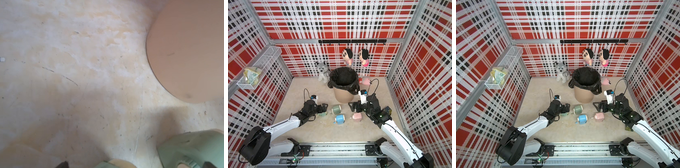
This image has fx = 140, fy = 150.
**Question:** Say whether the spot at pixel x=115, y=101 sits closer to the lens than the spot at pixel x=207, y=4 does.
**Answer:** No.

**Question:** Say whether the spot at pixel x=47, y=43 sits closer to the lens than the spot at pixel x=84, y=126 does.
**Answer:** No.

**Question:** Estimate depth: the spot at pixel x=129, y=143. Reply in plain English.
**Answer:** About 19.1 centimetres from the camera.

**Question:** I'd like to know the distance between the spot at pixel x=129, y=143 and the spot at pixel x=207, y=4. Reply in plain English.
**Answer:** Estimated: 18.7 centimetres.

